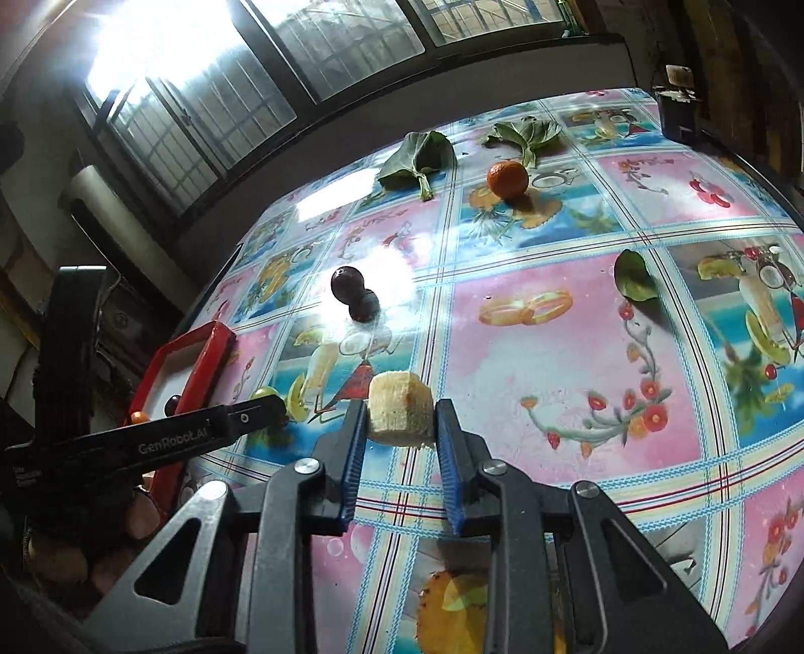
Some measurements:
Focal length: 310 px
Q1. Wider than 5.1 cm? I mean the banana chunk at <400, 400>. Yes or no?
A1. No.

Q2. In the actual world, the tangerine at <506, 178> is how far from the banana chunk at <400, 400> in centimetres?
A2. 20.3 cm.

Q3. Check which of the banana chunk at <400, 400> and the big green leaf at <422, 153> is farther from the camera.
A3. The big green leaf.

